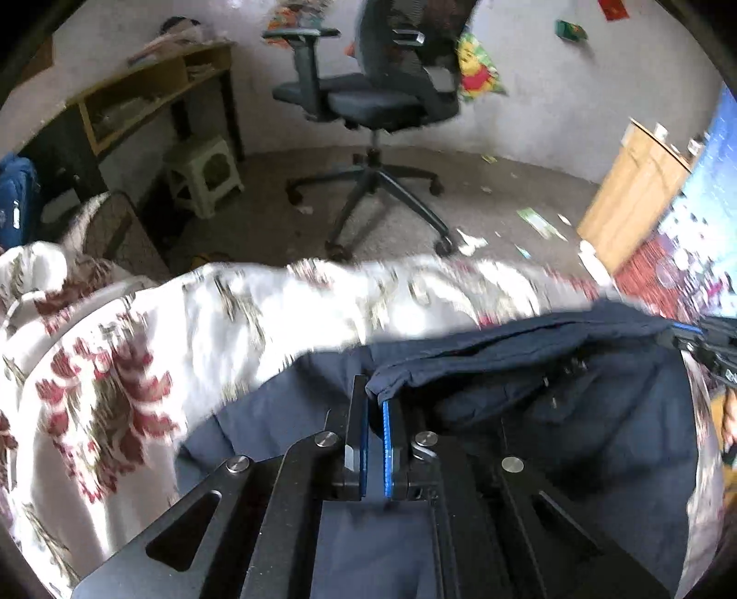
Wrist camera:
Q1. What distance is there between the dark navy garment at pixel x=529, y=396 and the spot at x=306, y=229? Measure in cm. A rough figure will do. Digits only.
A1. 95

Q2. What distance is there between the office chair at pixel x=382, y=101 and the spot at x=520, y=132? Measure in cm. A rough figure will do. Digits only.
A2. 140

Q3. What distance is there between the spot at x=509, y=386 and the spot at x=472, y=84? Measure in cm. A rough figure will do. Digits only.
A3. 170

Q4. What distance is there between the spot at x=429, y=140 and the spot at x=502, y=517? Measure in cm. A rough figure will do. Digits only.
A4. 177

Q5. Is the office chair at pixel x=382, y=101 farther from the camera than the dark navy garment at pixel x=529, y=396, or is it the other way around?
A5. office chair

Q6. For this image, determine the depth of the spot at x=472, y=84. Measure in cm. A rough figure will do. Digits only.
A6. 111

